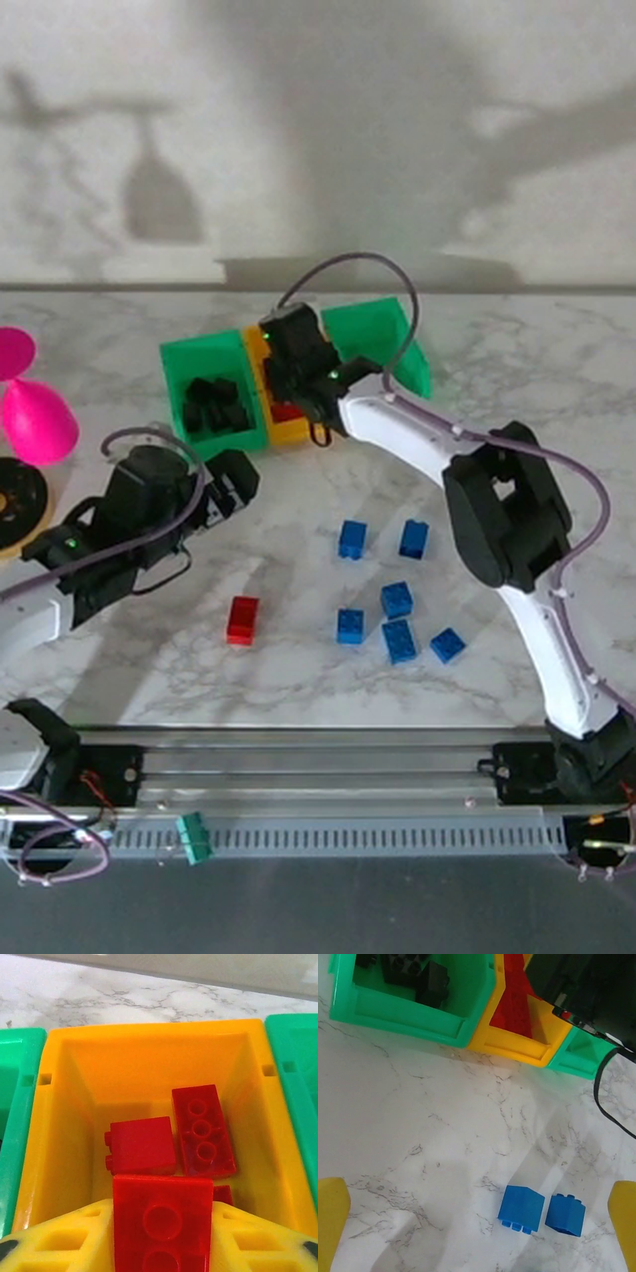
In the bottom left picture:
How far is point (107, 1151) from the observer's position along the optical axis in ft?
0.631

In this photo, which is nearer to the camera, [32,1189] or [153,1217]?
[153,1217]

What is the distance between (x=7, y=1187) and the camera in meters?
0.108

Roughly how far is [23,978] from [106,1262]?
30.0 centimetres

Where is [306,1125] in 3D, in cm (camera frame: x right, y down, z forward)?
(6.6, 0.6, 11.6)

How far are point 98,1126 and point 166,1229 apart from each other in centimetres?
13.5

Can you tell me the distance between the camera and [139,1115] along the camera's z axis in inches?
7.97

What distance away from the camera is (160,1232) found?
0.074 metres

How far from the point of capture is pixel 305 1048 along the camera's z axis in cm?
15.4

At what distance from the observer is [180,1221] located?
2.87 inches

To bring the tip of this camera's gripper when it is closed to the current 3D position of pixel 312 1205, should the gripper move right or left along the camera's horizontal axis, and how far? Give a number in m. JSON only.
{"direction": "right", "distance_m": 0.061}

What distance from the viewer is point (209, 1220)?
7.4 centimetres

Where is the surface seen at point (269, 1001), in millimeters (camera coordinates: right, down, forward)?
(108, -109, 255)

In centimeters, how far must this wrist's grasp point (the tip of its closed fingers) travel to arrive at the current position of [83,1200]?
8.5

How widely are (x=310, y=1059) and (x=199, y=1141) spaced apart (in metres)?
0.089

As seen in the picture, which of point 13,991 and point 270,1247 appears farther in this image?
point 13,991

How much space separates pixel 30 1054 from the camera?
13.6 centimetres

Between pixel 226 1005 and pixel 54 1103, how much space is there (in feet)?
0.656

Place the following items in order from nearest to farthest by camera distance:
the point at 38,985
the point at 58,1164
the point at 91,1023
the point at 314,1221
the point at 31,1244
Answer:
the point at 31,1244
the point at 314,1221
the point at 58,1164
the point at 91,1023
the point at 38,985

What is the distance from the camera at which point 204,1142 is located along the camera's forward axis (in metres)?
0.168

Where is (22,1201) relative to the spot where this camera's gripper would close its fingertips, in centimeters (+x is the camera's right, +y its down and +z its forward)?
(-5.7, -0.1, 1.2)

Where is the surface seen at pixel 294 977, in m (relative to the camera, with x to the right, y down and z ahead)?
(0.135, -0.136, 0.259)

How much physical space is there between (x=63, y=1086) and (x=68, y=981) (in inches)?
7.31

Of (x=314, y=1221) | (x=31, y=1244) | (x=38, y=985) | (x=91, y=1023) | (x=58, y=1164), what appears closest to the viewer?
(x=31, y=1244)

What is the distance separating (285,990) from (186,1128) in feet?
0.654

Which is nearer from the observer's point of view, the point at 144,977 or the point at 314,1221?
the point at 314,1221

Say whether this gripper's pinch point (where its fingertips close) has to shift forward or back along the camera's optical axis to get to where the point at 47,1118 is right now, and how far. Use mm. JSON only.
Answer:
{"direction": "forward", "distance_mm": 28}
